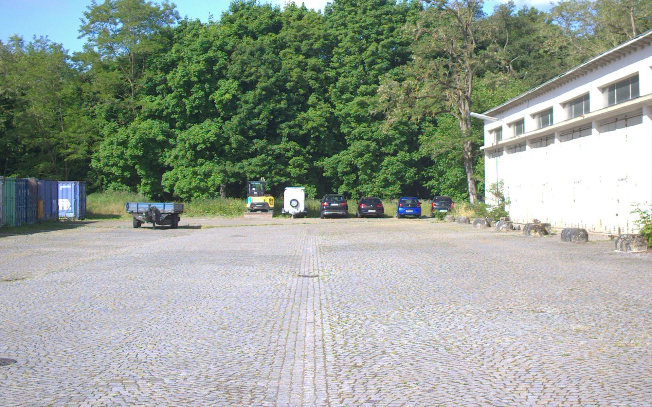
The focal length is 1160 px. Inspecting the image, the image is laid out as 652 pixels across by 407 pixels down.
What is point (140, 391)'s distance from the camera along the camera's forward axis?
9358 millimetres

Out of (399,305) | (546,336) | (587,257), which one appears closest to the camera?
(546,336)

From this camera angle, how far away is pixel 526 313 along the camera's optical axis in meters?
14.8

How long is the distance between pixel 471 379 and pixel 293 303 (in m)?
8.36

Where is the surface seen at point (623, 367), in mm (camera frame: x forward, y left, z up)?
(9864, -2543, -1420)

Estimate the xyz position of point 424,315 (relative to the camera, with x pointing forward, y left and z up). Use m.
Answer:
(14.97, -1.29, -1.49)

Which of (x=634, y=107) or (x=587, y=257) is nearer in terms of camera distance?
(x=587, y=257)

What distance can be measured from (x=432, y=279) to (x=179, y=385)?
1248 cm

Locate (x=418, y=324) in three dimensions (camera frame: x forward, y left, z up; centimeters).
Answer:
(1402, -114, -149)

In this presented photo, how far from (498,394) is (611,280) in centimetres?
1109

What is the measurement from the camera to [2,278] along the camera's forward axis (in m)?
25.0

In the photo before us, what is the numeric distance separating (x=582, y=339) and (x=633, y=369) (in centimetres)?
197

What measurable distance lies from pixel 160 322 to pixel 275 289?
621 centimetres

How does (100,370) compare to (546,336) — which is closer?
(100,370)

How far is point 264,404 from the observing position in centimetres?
883

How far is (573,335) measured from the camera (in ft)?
39.7

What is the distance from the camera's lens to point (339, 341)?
493 inches

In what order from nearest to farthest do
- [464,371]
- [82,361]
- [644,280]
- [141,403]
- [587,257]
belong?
1. [141,403]
2. [464,371]
3. [82,361]
4. [644,280]
5. [587,257]

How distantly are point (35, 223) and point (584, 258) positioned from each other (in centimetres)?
4006

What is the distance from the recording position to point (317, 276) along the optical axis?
24732 millimetres

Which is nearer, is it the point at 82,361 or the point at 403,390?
the point at 403,390

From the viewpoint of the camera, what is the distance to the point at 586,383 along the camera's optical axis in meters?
9.10

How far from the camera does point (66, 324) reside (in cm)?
1484
